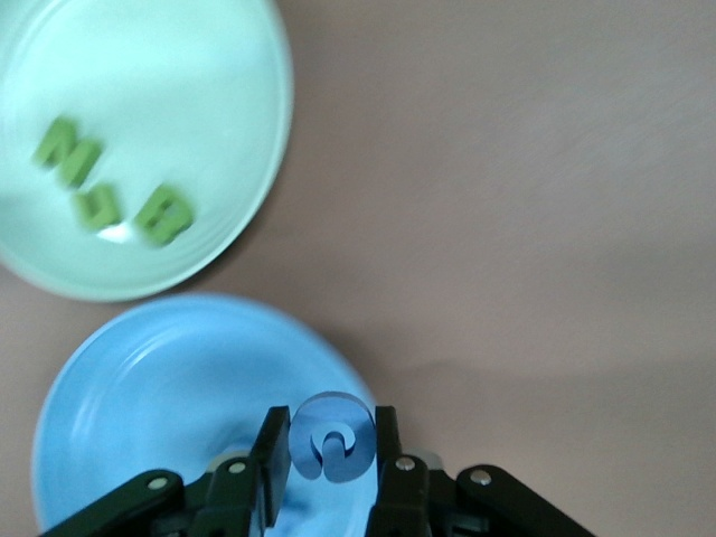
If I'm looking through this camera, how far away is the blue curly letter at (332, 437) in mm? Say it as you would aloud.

One hundred forty-six millimetres.

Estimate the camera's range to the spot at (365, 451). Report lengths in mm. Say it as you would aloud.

One hundred forty-eight millimetres.

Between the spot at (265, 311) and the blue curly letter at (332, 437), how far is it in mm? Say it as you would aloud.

One hundred five millimetres.

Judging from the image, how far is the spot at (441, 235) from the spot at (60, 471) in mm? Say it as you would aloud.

Two hundred fifty-five millimetres.

